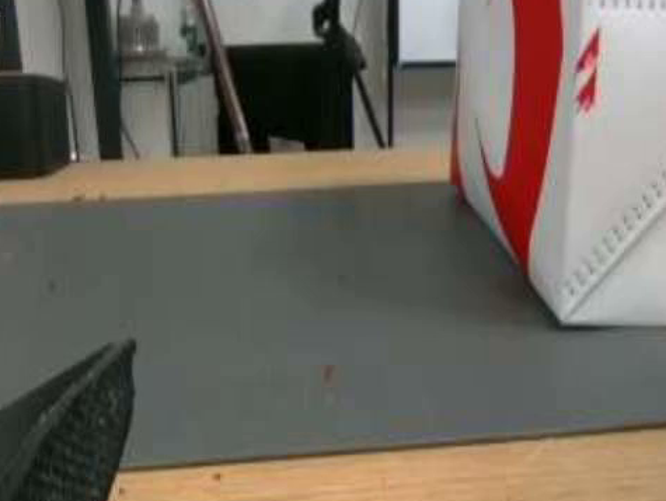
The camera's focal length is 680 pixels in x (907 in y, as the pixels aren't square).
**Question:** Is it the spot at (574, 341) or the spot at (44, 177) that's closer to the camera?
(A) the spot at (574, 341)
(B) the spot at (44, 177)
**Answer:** (A) the spot at (574, 341)

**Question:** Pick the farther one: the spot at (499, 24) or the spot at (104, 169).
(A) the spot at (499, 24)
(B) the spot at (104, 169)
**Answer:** (B) the spot at (104, 169)

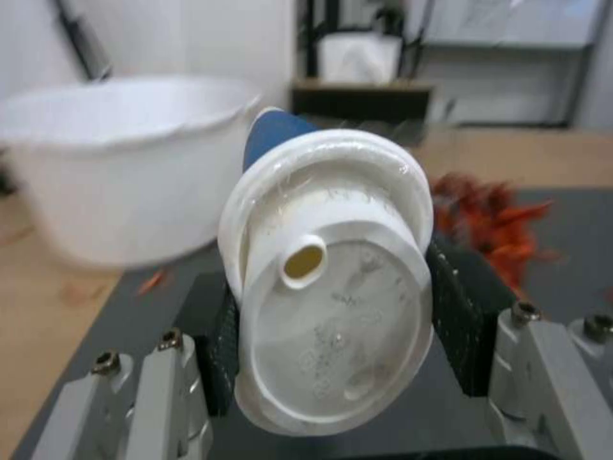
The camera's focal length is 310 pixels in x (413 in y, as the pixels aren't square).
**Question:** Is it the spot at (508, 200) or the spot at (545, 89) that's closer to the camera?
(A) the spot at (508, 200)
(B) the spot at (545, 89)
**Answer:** (A) the spot at (508, 200)

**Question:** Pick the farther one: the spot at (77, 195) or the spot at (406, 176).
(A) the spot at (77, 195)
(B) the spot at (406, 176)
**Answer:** (A) the spot at (77, 195)

